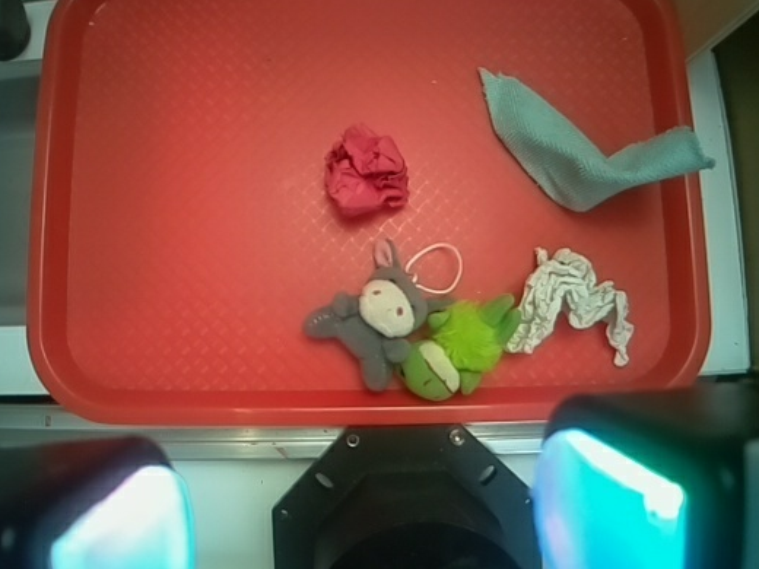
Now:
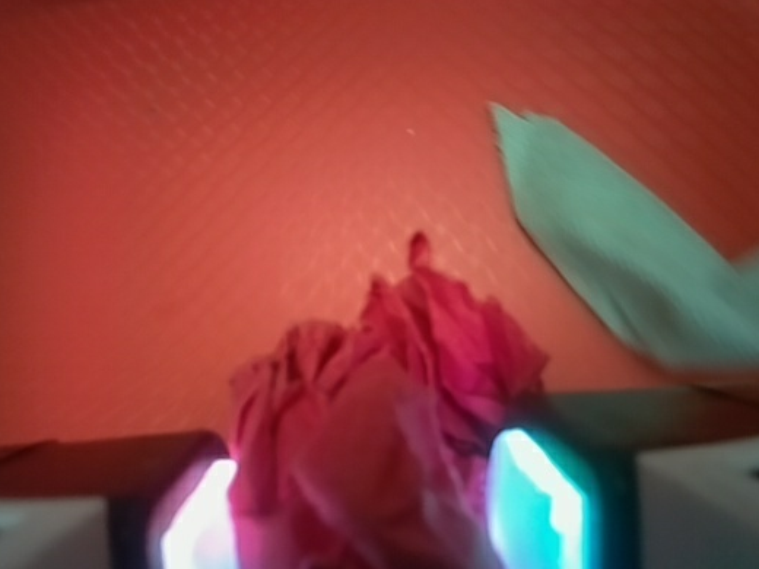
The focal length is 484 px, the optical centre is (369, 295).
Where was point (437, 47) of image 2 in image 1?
[446, 33]
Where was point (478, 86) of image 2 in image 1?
[470, 57]
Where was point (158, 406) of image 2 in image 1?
[282, 244]
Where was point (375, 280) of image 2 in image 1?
[415, 167]
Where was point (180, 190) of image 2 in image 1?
[291, 111]
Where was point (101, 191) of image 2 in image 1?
[236, 111]
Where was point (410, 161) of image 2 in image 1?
[433, 98]
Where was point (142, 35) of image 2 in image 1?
[257, 12]
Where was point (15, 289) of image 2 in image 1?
[175, 173]
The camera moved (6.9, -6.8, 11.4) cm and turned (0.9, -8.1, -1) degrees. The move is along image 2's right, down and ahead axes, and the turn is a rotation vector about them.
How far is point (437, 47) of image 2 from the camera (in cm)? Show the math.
Match in image 1: (446, 33)
Lens distortion: small
Without the rotation = (446, 33) rotated by (-0.9, 8.1, 1) degrees = (522, 36)
Disparity in x = 522 − 437 = 85 px
Pixels from centre = 522 − 369 = 153 px
Depth = (focal length × move right − pixels from centre × move ahead) / disparity = (484 × 6.9 − 153 × 11.4) / 85 = (3339.6 − 1744.2) / 85 = 1595.4 / 85 = 18.8 cm
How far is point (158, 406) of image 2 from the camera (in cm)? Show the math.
Match in image 1: (282, 244)
Lens distortion: small
Without the rotation = (282, 244) rotated by (-0.9, 8.1, 1) degrees = (352, 251)
Disparity in x = 352 − 158 = 194 px
Pixels from centre = 352 − 369 = -17 px
Depth = (focal length × move right − pixels from centre × move ahead) / disparity = (484 × 6.9 − (-17) × 11.4) / 194 = (3339.6 − (-193.8)) / 194 = 3533.4 / 194 = 18.2 cm
